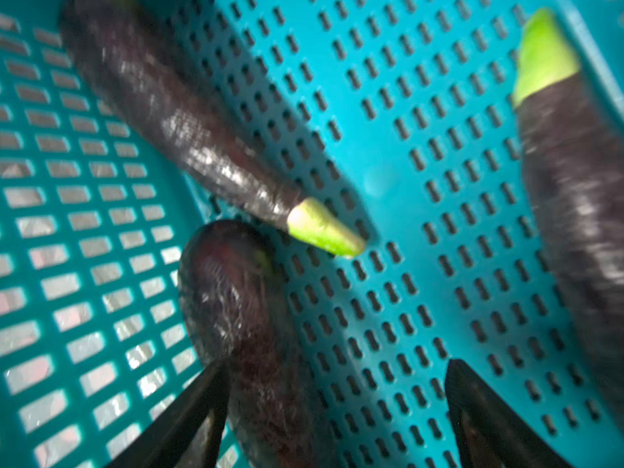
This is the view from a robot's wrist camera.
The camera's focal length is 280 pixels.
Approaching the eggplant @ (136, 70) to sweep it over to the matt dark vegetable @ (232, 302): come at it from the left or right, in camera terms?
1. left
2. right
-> 1. left
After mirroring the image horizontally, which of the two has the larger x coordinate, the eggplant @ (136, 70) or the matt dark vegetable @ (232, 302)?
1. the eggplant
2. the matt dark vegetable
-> 1. the eggplant
